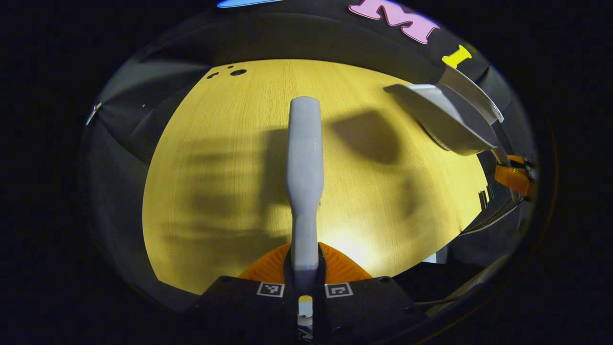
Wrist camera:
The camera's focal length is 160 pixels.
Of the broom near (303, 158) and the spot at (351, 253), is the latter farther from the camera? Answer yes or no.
Yes
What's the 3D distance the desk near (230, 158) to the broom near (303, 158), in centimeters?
About 16 cm.
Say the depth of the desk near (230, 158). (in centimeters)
23 cm from the camera.
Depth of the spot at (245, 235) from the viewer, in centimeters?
It's about 19 cm away.
